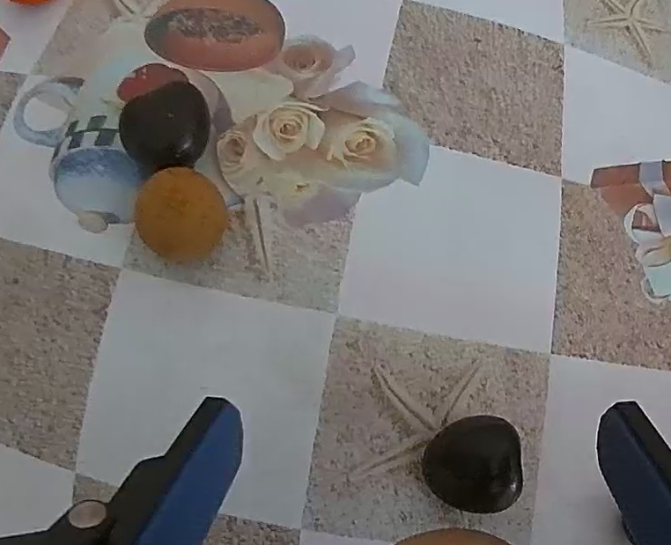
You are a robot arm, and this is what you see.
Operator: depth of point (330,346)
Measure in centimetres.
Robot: approx. 15.1 cm
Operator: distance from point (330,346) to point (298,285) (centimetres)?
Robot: approx. 2.0 cm
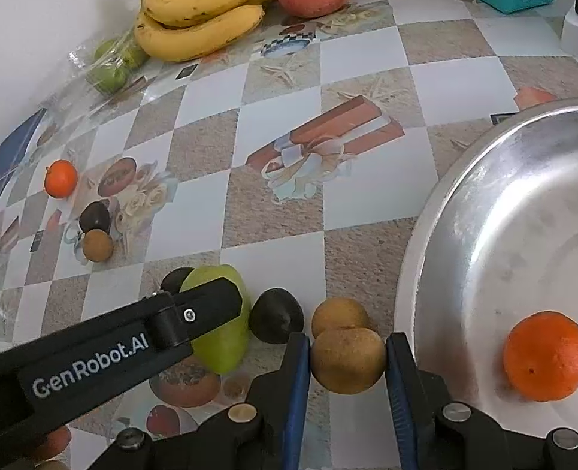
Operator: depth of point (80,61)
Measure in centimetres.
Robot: approx. 46.7 cm
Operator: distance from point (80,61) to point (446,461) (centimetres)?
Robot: approx. 63.5 cm
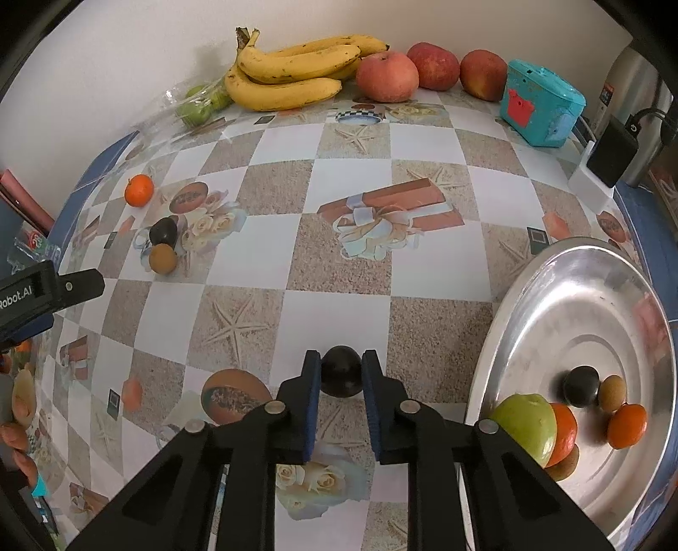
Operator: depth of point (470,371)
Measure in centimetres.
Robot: approx. 13.0 cm
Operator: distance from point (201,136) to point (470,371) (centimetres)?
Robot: approx. 38.8 cm
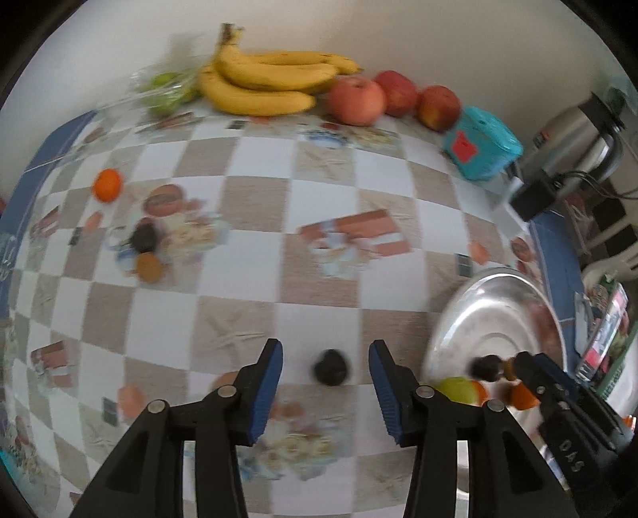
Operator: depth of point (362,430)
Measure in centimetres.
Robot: approx. 16.4 cm
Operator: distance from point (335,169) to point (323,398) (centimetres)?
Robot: approx. 21.8 cm
